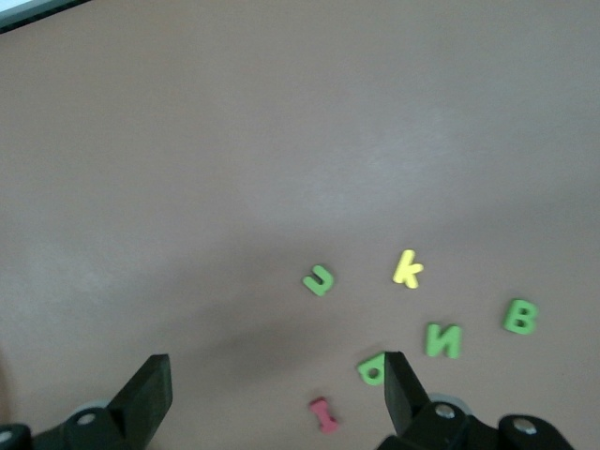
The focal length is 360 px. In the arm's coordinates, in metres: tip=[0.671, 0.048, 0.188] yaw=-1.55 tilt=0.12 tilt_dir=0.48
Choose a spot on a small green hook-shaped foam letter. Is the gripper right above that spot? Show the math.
Small green hook-shaped foam letter: pixel (322, 285)
Going straight down, the gripper lands at: (299, 285)
Error right in the image ≈ 0.022 m
Error up in the image ≈ 0.000 m
Image right, in the arm's axes = (cos(yaw), sin(yaw)) = (cos(-1.55), sin(-1.55)) = (0.021, -1.000)
Image up, in the arm's axes = (-sin(yaw), cos(yaw)) = (1.000, 0.021)
Move = error right * image right + error up * image up = 0.022 * (0.021, -1.000) + 0.000 * (1.000, 0.021) = (0.000, -0.022) m
Target = tip + move = (0.671, 0.048) + (0.000, -0.022) = (0.671, 0.026) m
Length of the move = sqrt(0.000^2 + (-0.022)^2) = 0.022 m
Lined up (within 0.02 m)? 0.022 >= 0.02, so no
